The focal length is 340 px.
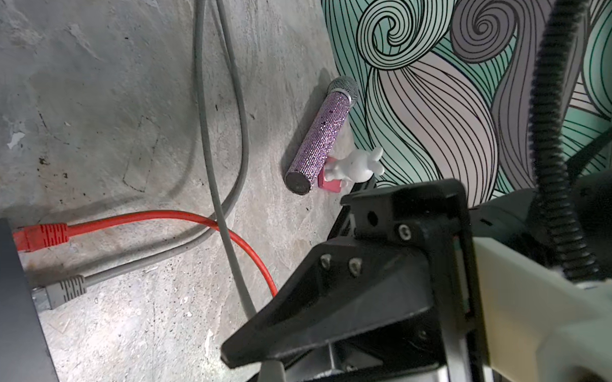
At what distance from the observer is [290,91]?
1.553 feet

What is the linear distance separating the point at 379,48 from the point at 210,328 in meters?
0.567

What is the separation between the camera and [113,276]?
21.5 centimetres

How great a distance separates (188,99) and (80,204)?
0.441ft

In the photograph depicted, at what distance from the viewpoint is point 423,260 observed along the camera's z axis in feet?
0.427

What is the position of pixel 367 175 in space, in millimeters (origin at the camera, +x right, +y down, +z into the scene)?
(80, -18, 485)

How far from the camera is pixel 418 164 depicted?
0.746 metres

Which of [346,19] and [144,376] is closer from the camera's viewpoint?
[144,376]

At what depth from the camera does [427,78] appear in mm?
671

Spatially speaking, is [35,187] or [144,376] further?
[144,376]

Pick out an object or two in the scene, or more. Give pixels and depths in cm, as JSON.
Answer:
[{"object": "sparkly purple tube", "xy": [322, 138], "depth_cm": 46.4}, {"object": "red plug", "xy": [42, 237], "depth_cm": 16.6}]

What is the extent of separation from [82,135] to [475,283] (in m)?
0.234

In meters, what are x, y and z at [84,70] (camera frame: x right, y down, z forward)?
(-0.148, -0.074, 0.217)

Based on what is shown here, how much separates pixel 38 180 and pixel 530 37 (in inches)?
27.08

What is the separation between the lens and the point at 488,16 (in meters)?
0.608

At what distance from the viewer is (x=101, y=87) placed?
0.742 feet

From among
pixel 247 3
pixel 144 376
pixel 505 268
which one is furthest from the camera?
pixel 247 3

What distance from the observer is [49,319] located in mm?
176
